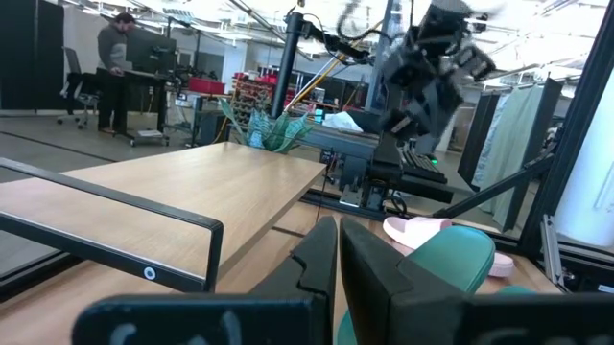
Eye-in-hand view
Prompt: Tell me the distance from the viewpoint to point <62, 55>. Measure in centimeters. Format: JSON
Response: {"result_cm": 354}

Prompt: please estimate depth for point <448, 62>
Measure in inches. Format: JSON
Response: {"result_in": 18}

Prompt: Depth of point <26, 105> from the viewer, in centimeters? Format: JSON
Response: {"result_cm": 341}

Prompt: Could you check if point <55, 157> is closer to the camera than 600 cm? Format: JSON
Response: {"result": true}

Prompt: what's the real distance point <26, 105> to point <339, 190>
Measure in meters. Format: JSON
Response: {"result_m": 4.21}

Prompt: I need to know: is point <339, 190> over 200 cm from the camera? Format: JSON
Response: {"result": false}

